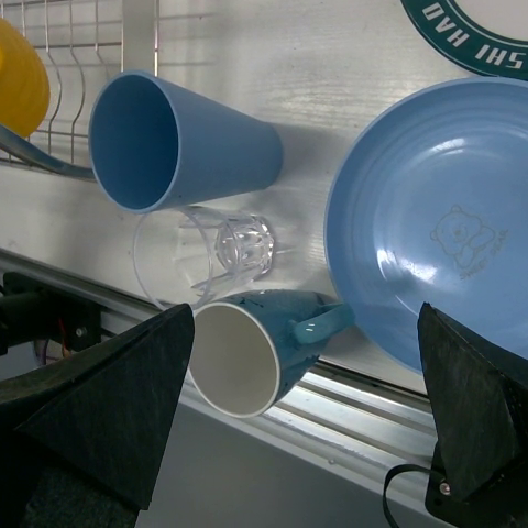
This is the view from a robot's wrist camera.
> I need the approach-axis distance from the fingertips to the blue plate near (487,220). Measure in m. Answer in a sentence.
In the pointing direction, the distance still to close between the jaws and the blue plate near (487,220) is 0.128 metres.
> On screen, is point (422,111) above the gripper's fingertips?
Yes.
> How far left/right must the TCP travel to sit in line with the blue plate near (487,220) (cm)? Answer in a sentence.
To line the gripper up with the blue plate near (487,220), it needs to move 11.8 centimetres right.
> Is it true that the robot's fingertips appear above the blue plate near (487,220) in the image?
No.
